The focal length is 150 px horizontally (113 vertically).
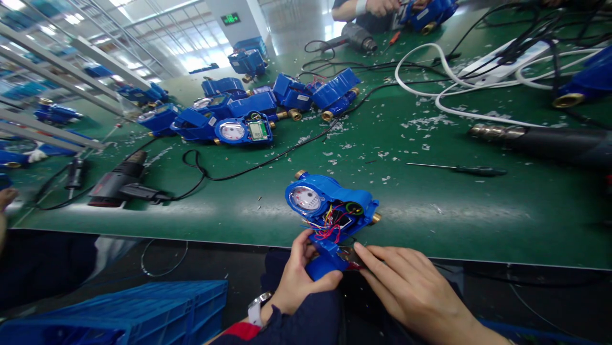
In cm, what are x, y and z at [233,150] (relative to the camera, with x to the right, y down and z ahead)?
(-22.4, -10.1, 47.8)

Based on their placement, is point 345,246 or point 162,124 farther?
point 162,124

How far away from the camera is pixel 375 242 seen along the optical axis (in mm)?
270

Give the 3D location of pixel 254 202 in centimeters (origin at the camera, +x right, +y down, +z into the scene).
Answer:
(-12.1, 8.9, 36.6)

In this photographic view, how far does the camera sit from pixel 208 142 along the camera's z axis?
53.3 cm

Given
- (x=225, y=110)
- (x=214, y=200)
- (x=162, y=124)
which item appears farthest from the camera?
(x=162, y=124)

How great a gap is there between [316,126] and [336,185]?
0.301 metres

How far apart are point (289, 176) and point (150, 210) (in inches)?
16.81

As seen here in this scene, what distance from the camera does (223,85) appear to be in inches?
21.04

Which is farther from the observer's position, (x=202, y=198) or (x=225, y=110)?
(x=225, y=110)

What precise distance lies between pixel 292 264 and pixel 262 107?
50.1 cm

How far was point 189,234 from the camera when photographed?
35.7cm

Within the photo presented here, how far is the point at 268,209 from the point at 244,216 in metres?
0.062

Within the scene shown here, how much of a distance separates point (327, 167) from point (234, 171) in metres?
0.267

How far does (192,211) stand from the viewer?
0.391 m

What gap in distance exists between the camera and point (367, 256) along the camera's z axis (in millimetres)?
190

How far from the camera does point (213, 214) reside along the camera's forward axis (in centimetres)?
37.3

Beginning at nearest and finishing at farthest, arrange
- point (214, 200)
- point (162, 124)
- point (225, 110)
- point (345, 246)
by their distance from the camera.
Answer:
point (345, 246)
point (214, 200)
point (225, 110)
point (162, 124)

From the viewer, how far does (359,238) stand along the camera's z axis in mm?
280

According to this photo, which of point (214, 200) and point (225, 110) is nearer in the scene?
point (214, 200)

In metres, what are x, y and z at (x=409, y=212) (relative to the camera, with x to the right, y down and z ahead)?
(0.202, 0.095, 0.285)

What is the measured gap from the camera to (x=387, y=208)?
297 millimetres

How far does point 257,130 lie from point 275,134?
9.4cm
